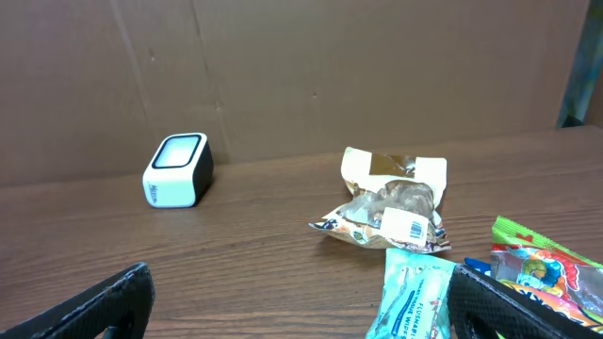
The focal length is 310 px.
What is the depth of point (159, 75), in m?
0.589
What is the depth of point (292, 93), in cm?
59.7
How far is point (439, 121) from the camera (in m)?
0.613
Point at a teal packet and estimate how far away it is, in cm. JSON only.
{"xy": [413, 309], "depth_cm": 24.4}
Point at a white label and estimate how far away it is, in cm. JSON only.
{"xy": [405, 224], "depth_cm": 34.4}
